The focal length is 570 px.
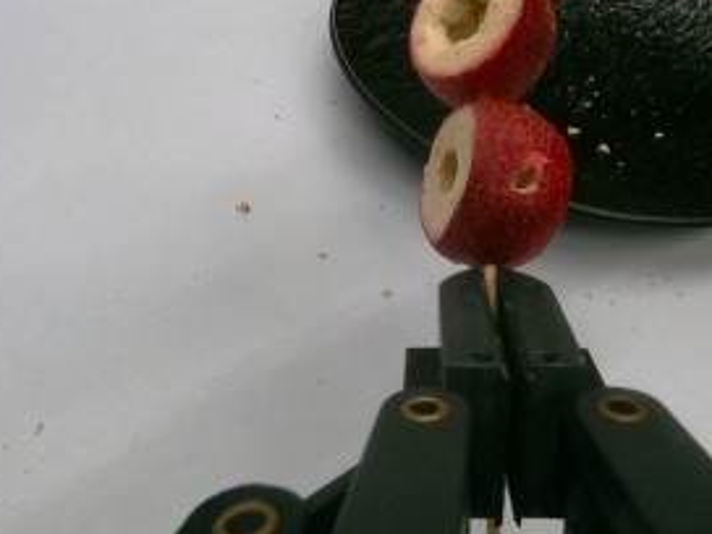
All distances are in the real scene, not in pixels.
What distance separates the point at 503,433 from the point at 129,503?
3.77 inches

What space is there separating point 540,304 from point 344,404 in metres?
0.074

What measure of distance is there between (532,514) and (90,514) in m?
0.103

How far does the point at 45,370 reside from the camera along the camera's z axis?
15.5 cm

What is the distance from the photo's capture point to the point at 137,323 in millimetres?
164

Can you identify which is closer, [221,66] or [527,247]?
[527,247]

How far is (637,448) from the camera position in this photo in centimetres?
5.9

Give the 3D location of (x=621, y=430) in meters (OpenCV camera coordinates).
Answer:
(0.031, 0.019, 0.063)

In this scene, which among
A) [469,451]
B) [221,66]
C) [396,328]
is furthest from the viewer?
[221,66]

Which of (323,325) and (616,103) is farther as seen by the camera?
(616,103)

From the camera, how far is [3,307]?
16.7 cm

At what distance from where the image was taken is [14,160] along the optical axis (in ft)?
0.668

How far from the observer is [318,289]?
0.563 feet

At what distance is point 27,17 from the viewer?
25.7 cm

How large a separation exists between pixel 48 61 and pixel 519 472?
23.9 centimetres

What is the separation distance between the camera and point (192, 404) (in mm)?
149

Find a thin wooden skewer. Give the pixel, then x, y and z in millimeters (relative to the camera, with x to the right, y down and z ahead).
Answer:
(488, 278), at (24, 2, 99)

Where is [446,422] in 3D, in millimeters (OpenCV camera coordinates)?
(11, 19, 68)
